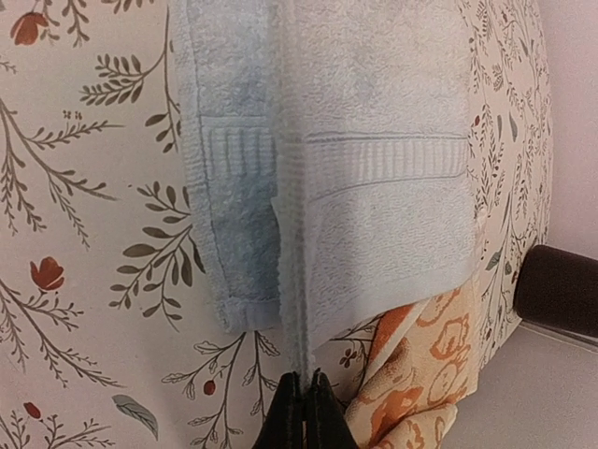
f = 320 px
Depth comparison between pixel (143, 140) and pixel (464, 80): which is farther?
pixel (464, 80)

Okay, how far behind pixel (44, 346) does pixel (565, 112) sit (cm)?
approximately 26 cm

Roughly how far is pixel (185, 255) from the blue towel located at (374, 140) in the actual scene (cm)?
approximately 9 cm

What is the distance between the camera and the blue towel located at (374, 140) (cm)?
approximately 14 cm

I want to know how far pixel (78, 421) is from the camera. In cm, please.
approximately 9 cm

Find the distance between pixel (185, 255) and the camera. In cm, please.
approximately 11 cm

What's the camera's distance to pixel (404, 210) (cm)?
approximately 15 cm

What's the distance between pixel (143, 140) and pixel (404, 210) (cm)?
approximately 12 cm

